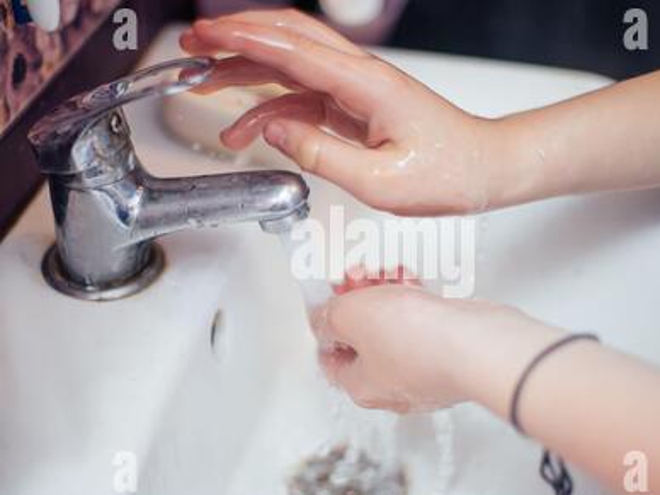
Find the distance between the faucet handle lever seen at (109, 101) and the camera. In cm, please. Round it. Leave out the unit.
63

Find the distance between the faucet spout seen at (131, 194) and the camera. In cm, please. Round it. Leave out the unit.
68

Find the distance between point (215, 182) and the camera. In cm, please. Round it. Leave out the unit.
68

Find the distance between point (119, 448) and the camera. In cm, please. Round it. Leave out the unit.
67

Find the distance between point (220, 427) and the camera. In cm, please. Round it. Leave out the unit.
77

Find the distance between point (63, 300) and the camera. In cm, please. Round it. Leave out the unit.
72

